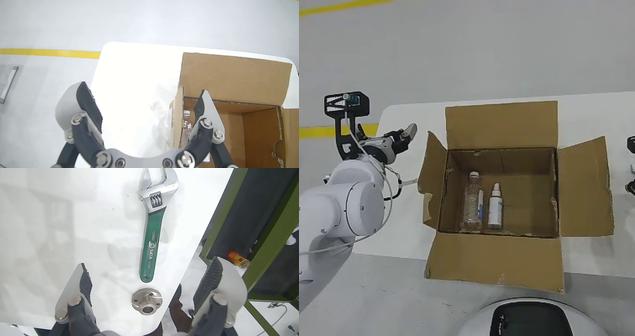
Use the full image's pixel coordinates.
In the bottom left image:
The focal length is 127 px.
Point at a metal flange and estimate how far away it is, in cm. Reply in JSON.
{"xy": [146, 301], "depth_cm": 20.6}
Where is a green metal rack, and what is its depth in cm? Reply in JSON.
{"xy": [273, 217], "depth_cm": 68.4}
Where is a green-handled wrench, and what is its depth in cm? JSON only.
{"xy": [154, 229], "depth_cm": 15.3}
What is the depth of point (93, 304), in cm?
22.8
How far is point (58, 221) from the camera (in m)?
0.148
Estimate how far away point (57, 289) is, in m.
0.204
